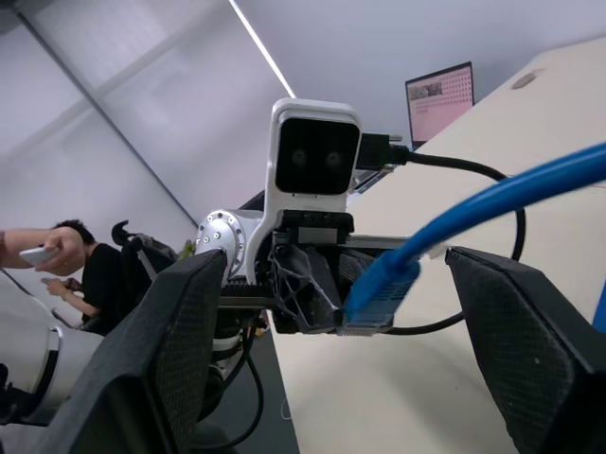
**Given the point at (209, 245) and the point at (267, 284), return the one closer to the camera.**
the point at (267, 284)

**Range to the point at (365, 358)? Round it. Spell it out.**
thirty-six centimetres

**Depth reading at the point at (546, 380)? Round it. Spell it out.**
six centimetres

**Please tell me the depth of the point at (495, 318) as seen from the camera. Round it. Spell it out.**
eight centimetres

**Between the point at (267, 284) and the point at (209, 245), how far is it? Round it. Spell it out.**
eleven centimetres

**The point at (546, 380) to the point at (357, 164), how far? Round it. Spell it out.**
fourteen centimetres

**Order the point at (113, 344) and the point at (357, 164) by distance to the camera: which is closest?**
the point at (113, 344)

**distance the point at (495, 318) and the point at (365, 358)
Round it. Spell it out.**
thirty centimetres

